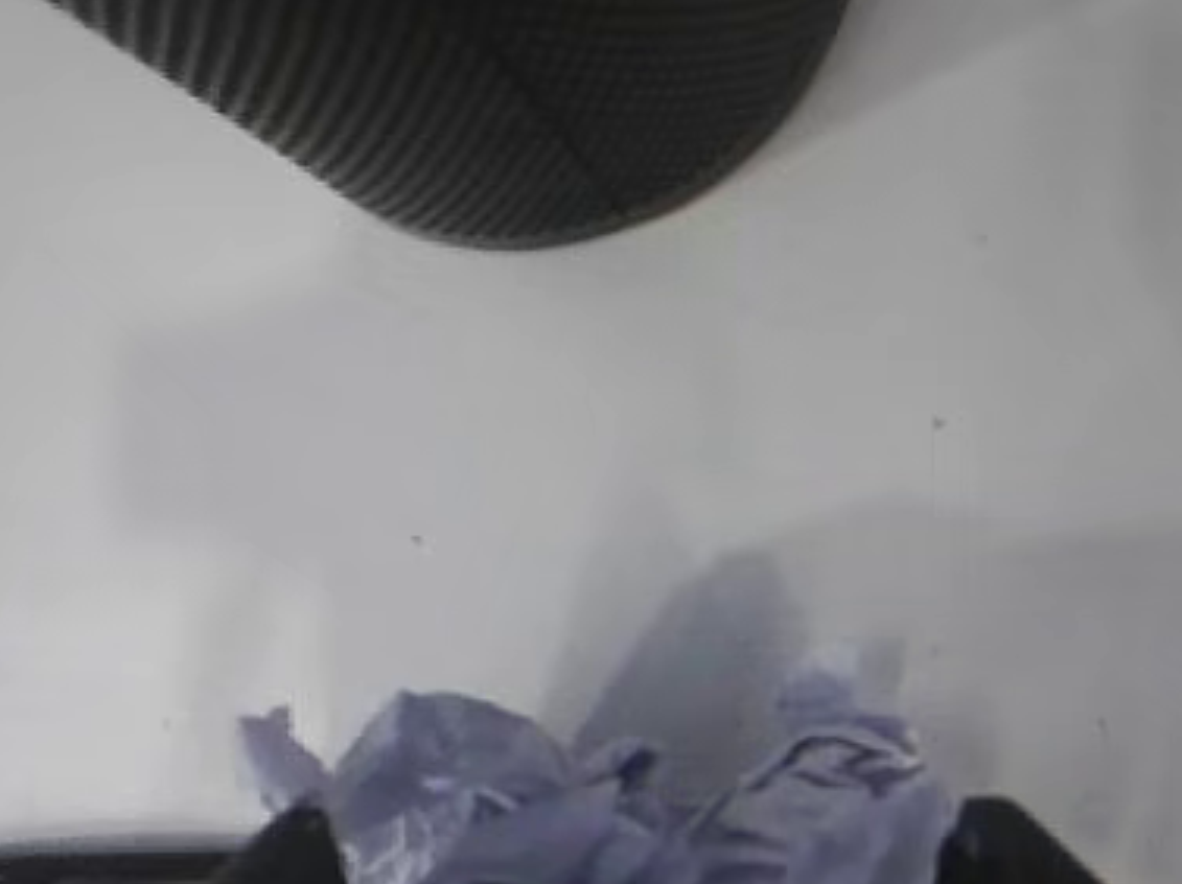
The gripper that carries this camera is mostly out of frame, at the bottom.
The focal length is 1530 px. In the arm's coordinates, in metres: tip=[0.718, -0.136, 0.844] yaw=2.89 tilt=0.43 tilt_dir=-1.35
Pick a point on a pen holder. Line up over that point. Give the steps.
Pen holder: pixel (515, 39)
Going straight down, the gripper lands at: (719, 727)
Gap right in the picture ≈ -0.009 m
Gap up in the picture ≈ 0.064 m
Picture right, in the arm's axes = (cos(yaw), sin(yaw)) = (cos(2.89), sin(2.89)) = (-0.969, 0.249)
Picture up, in the arm's axes = (-sin(yaw), cos(yaw)) = (-0.249, -0.969)
Move = gap right × picture right + gap up × picture up = -0.009 × (-0.969, 0.249) + 0.064 × (-0.249, -0.969) = (-0.007, -0.064) m
Goal = tip + move = (0.718, -0.136) + (-0.007, -0.064) = (0.711, -0.200) m
Length of the move = √((-0.007)² + (-0.064)²) = 0.064 m
Lined up to begin with (within 0.02 m)? 0.064 ≥ 0.02, so no
